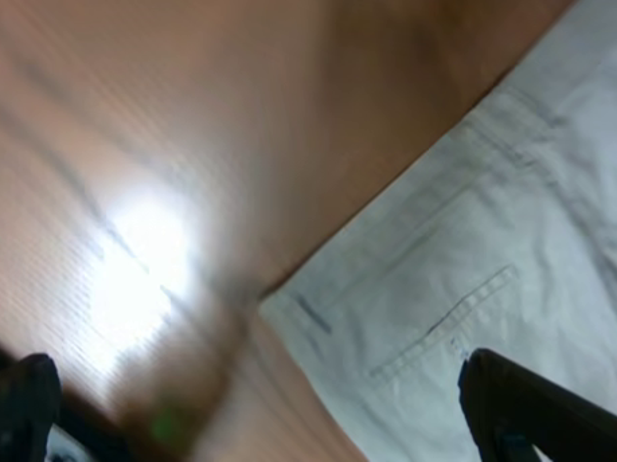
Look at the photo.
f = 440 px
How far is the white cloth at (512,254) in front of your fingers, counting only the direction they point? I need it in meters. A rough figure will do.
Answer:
Roughly 0.21 m
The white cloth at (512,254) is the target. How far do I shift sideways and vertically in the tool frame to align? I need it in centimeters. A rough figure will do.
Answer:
Right by 19 cm, down by 9 cm
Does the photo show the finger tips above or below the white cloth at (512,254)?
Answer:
Below
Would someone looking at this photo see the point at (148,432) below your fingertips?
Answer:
Yes
